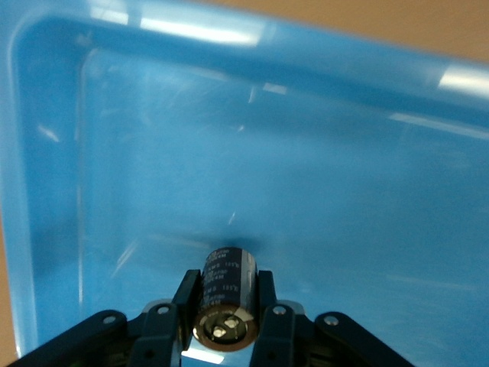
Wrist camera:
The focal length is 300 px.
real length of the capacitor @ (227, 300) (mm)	49
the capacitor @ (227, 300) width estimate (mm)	25
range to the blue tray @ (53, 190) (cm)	15.1
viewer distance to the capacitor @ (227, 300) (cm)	12.5
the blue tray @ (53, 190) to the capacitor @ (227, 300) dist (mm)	106
